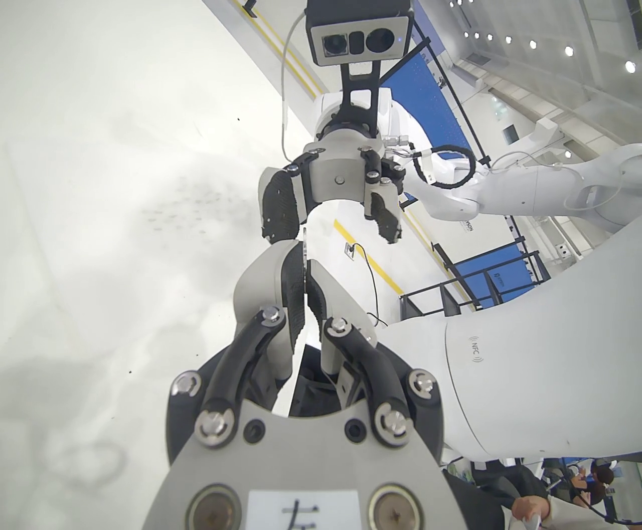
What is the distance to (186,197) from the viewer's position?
29.1 cm

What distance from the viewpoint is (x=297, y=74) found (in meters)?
2.490

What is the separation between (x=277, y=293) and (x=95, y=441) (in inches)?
7.99

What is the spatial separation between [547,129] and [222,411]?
6.041 metres

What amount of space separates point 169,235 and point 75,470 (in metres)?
0.210

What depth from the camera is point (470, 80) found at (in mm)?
5007

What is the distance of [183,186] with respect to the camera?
0.962 feet

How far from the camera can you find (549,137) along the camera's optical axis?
382.9 centimetres

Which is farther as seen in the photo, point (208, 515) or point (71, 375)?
point (71, 375)

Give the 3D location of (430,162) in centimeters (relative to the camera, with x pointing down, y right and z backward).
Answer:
(-11.1, 12.8, -25.7)

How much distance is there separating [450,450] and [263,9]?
349.8cm

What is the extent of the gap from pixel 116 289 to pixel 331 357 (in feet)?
0.714

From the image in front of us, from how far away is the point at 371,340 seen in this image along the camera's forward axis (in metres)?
0.089

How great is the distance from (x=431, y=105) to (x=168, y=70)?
3123mm

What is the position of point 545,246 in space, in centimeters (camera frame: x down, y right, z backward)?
(-30.6, 383.9, -374.2)

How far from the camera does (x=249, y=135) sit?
0.436m

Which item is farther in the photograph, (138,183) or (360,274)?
(360,274)

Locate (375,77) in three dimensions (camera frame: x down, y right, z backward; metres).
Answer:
(-0.166, 0.056, -0.205)

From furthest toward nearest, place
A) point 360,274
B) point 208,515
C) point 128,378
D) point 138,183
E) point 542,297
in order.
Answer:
point 360,274, point 542,297, point 138,183, point 128,378, point 208,515

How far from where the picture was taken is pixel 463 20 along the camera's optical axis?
509.6cm

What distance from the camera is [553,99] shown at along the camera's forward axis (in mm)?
4102

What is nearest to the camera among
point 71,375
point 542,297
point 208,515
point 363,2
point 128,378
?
point 208,515

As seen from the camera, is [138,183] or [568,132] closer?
[138,183]
